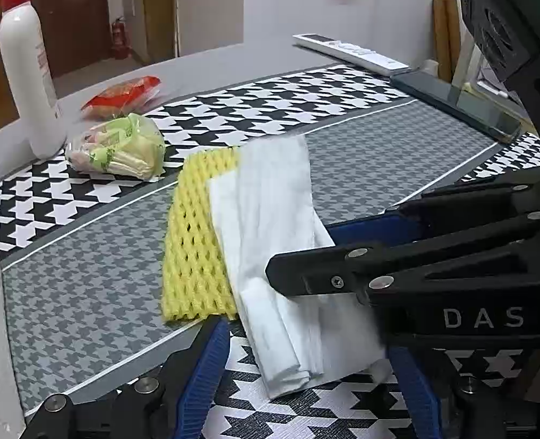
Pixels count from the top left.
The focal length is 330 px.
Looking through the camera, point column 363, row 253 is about 101 millimeters away.
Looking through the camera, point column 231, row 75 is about 378 millimeters away.
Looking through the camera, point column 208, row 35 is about 1468 millimeters away.
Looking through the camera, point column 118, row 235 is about 192 millimeters away.
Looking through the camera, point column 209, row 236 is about 167 millimeters away.
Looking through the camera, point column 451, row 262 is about 76 millimeters away.
